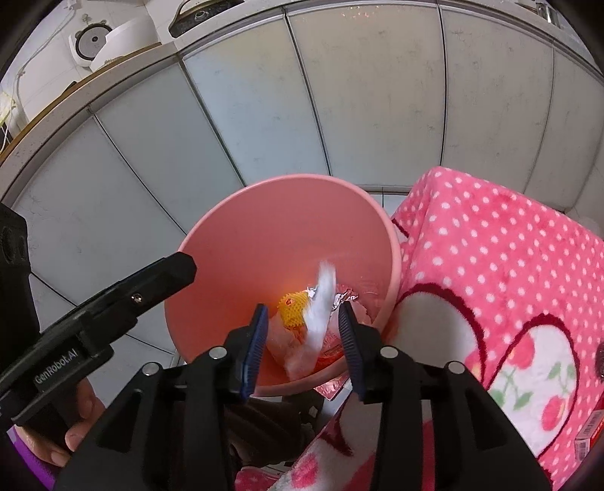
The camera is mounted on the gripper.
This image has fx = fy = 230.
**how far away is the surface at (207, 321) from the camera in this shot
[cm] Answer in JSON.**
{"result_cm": 23.4}

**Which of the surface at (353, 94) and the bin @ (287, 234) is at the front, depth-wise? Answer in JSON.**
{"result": "bin @ (287, 234)"}

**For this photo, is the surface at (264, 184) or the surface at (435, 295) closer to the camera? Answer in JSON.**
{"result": "surface at (435, 295)"}

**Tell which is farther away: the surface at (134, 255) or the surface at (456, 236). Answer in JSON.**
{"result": "surface at (134, 255)"}

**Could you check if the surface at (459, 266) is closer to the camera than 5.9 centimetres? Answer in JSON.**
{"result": false}

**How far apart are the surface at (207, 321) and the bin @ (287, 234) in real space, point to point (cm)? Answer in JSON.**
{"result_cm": 14.9}

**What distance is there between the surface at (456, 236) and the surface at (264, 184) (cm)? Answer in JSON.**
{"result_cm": 20.6}

